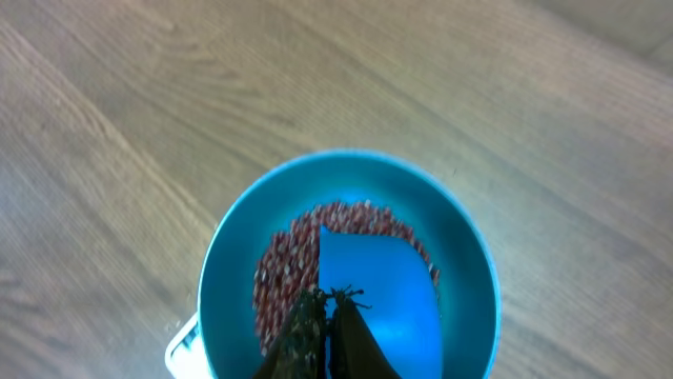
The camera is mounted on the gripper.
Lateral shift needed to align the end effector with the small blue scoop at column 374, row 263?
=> 0.016 m right
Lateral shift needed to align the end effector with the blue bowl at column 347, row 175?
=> 0.009 m right
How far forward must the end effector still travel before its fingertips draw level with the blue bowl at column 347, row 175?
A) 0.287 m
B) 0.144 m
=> B) 0.144 m
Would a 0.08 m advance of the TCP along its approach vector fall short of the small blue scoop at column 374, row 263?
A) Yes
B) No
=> B) No
